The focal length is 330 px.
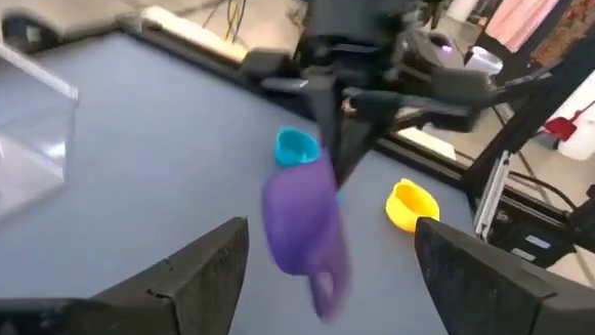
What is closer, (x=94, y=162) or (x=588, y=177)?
(x=94, y=162)

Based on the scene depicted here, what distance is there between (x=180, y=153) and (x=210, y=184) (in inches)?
2.57

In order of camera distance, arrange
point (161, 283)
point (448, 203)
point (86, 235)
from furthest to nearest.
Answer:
point (448, 203) > point (86, 235) > point (161, 283)

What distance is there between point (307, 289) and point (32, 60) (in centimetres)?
49.4

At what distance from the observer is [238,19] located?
122.8 cm

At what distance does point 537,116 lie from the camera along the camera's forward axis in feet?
1.700

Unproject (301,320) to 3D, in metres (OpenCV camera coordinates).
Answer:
(0.004, 0.150, 0.323)

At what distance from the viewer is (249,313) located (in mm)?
312

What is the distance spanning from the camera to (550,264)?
640 mm

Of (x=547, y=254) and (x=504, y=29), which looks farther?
(x=504, y=29)

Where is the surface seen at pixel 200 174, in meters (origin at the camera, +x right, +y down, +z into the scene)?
(-0.123, 0.009, 0.420)

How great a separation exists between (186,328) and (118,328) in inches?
0.86

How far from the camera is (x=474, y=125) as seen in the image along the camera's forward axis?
9.17 inches

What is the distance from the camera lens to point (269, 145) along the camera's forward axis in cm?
51.6

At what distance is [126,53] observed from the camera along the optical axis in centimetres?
57.3

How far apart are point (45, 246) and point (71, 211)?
0.042 metres

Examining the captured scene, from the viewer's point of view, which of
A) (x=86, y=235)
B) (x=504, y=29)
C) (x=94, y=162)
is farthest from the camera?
(x=504, y=29)

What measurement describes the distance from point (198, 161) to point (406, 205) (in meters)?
0.300

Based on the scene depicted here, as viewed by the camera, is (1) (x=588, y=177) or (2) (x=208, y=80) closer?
(2) (x=208, y=80)

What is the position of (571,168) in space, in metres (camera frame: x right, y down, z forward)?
(2.902, 0.011, 3.421)

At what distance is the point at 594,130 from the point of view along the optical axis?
345.5 cm

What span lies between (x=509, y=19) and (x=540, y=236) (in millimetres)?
4757

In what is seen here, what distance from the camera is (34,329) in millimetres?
36
